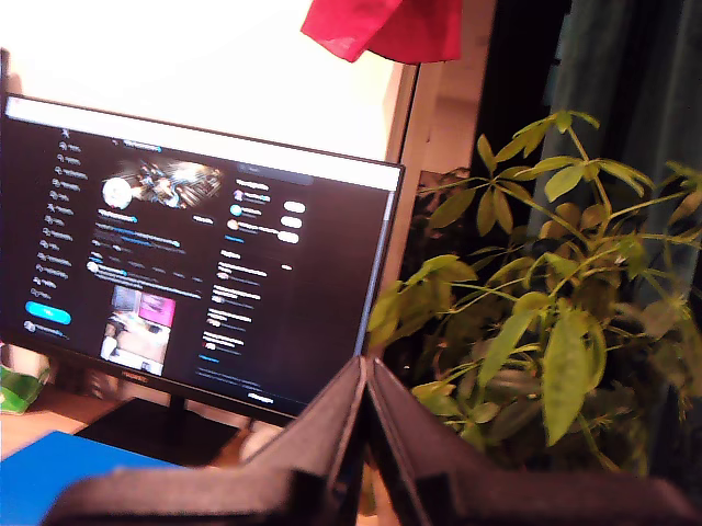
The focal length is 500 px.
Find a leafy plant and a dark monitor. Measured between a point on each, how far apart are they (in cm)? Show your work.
Leafy plant: at (550, 362), depth ~ 47.9 cm
Dark monitor: at (201, 265), depth ~ 60.6 cm
Difference across the image ~ 38.5 cm
Depth difference = 60.6 - 47.9 = 12.7 cm
Distance = sqrt(difference across the image**2 + depth difference**2) = sqrt(38.5**2 + 12.7**2) = 40.5 cm
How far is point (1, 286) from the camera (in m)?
0.668
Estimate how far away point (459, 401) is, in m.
0.523
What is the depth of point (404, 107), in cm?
67.4
